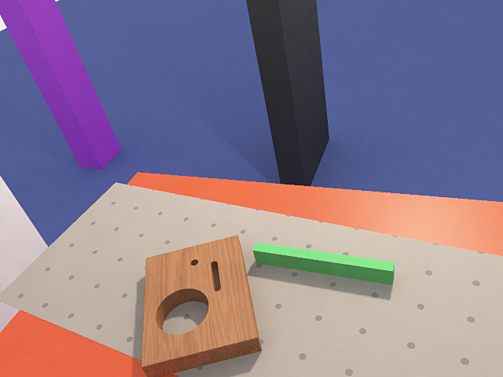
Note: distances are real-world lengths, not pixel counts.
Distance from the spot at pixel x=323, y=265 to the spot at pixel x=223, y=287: 0.095 m
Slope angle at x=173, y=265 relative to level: 0 degrees
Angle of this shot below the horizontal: 38 degrees
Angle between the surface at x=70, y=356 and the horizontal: 0 degrees
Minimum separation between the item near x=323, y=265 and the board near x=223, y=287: 0.012 m
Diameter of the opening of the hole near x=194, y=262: 0.008 m
